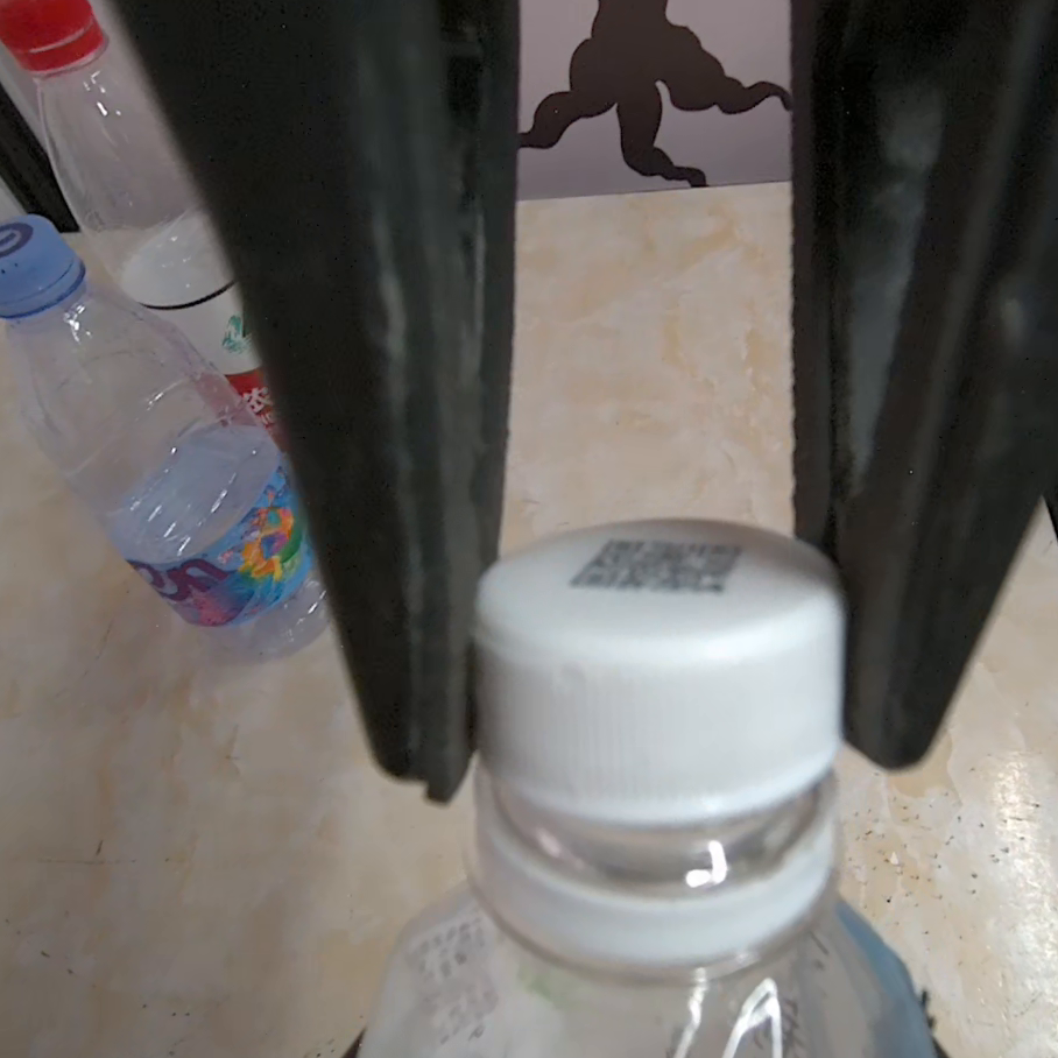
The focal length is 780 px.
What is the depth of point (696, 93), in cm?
61.2
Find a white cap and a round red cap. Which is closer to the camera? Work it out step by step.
White cap: at (660, 634), depth ≈ 6.0 cm
Round red cap: at (37, 2), depth ≈ 27.1 cm
Comparison: 6.0 < 27.1
Answer: white cap
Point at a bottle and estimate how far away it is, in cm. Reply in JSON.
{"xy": [147, 430], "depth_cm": 29.0}
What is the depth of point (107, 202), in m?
0.314
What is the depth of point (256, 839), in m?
0.345
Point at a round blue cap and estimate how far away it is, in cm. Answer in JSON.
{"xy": [22, 270], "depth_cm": 25.0}
